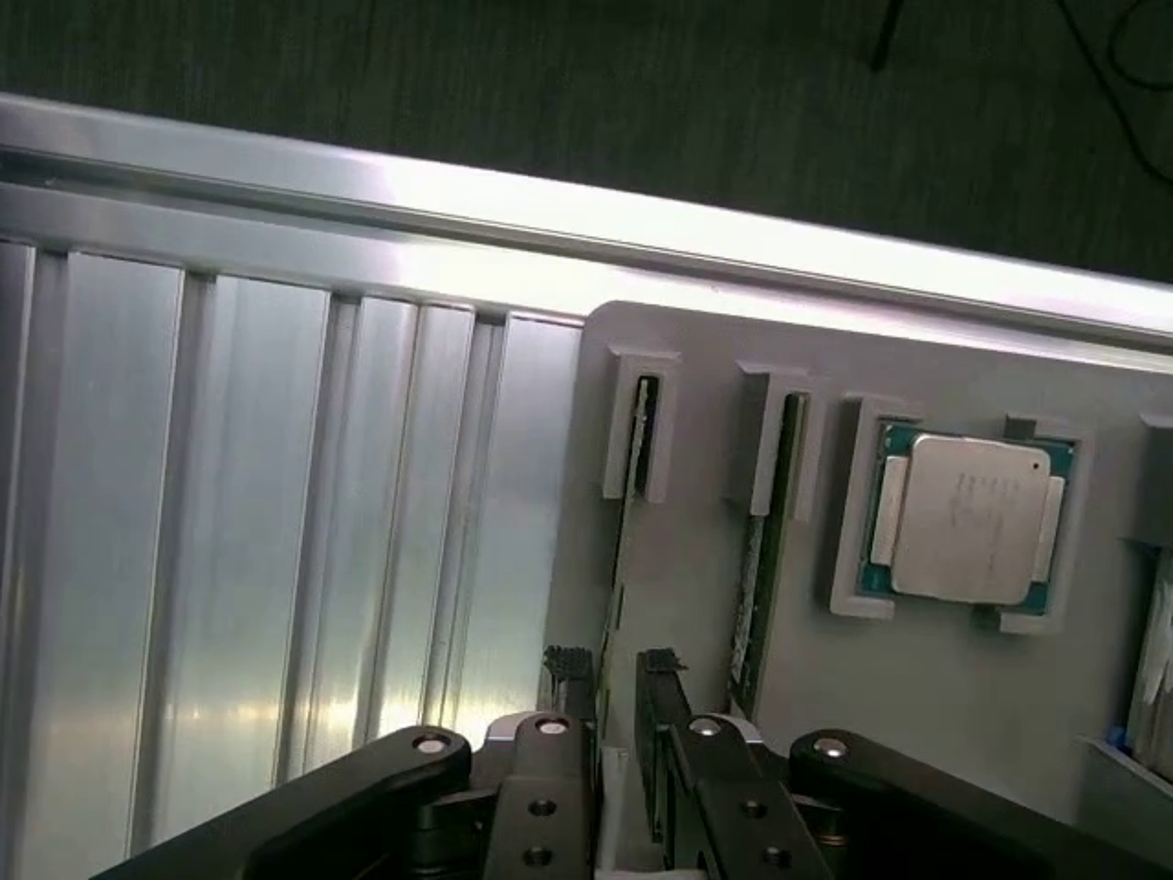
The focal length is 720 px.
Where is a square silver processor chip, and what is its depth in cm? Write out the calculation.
Location: (975, 494)
Opposite edges: (958, 600), (983, 440)
Size in the image = √((983 − 958)² + (600 − 440)²) = 162 px
Real size ≈ 4.2 cm
Distance = focal length × real size / size in the image = 720 × 4.2 / 162 = 18.7 cm
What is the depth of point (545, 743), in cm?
10.3
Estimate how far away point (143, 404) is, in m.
0.195
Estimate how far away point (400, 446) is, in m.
0.200
